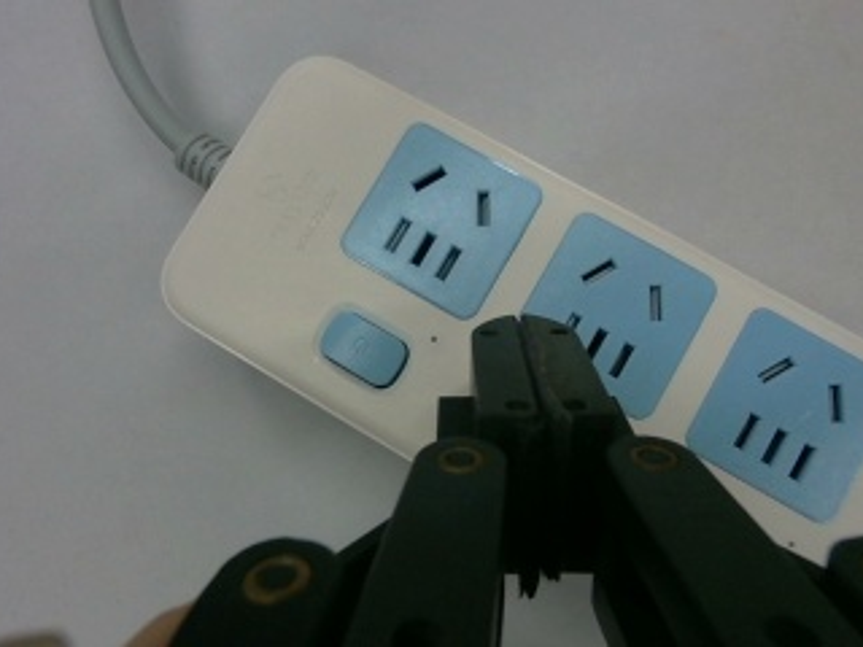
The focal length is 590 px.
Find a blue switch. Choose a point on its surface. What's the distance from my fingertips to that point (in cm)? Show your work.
Where the fingertips would meet: pixel (522, 362), depth ≈ 11.4 cm
Blue switch: pixel (362, 346), depth ≈ 12.8 cm
Ahead = object depth - fingertip depth = 12.8 - 11.4 = 1.4 cm
Right of the fingertips ≈ -3.3 cm
Down from the fingertips ≈ -0.3 cm
Distance = sqrt(ahead^2 + right^2 + down^2) = sqrt(1.4^2 + (-3.3)^2 + (-0.3)^2) = 3.6 cm
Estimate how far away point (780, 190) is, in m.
0.158
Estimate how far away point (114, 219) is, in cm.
16.1
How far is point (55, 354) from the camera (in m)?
0.158
